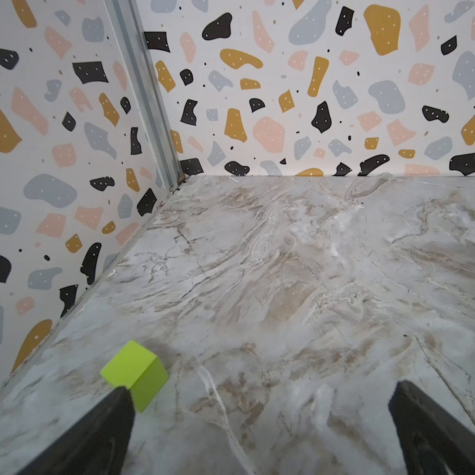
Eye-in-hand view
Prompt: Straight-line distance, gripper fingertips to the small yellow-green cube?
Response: 13 cm

